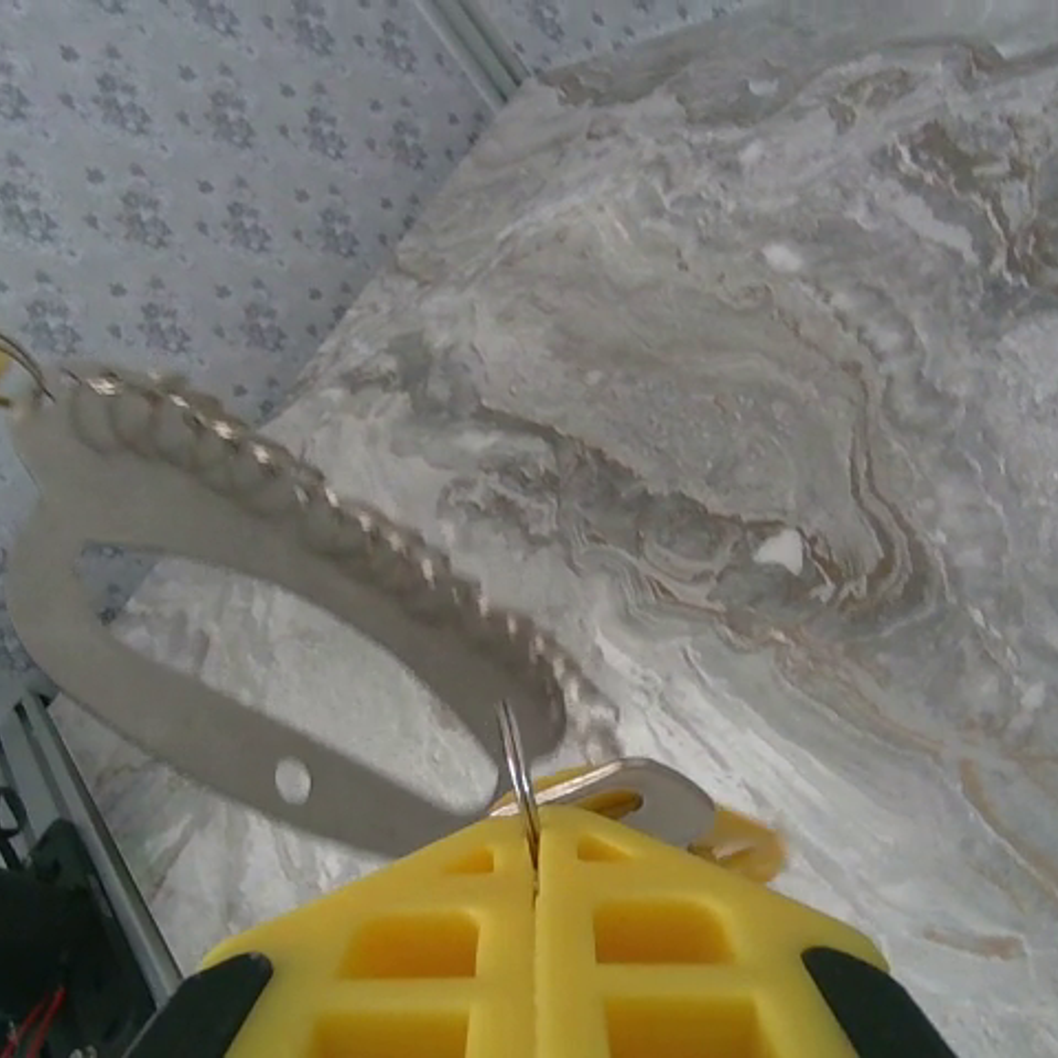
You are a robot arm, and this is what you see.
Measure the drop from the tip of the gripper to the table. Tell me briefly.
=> The drop is 188 mm.
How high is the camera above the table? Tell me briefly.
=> It's 264 mm up.
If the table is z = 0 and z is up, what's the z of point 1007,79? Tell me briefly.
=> It's 0 mm up.
